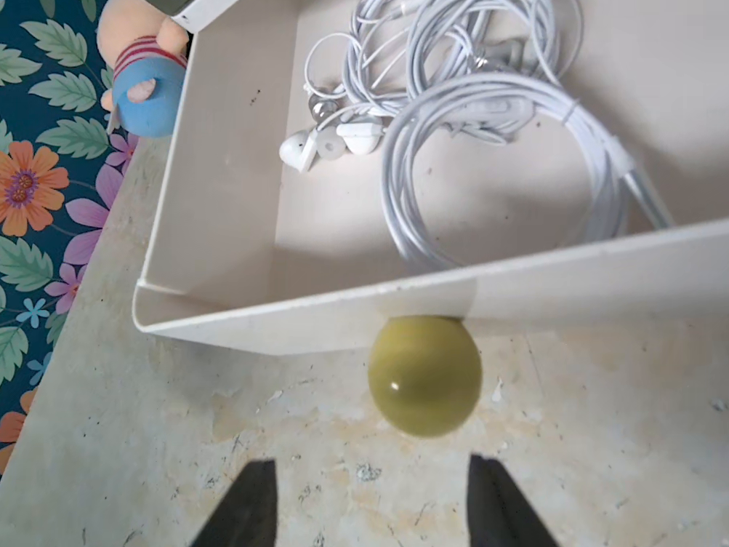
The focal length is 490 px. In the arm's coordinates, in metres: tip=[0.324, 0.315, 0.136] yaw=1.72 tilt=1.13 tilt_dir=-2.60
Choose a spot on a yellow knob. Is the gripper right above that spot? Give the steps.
Yellow knob: at (424, 376)
Where the gripper would land: (575, 499)
Offset right in the picture ≈ 0.007 m, after correcting for the viewing angle (in raw pixels, the point is left of the landing spot)
Offset up in the picture ≈ 0.021 m
Picture right, in the arm's axes = (cos(yaw), sin(yaw)) = (cos(1.72), sin(1.72)) = (-0.149, 0.989)
Picture up, in the arm's axes = (-sin(yaw), cos(yaw)) = (-0.989, -0.149)
Move = offset right × picture right + offset up × picture up = 0.007 × (-0.149, 0.989) + 0.021 × (-0.989, -0.149) = (-0.022, 0.004) m
New position = tip + move = (0.324, 0.315) + (-0.022, 0.004) = (0.302, 0.319) m
Distance to move = √((-0.022)² + 0.004²) = 0.022 m
Lined up (within 0.02 m)? 0.022 ≥ 0.02, so no
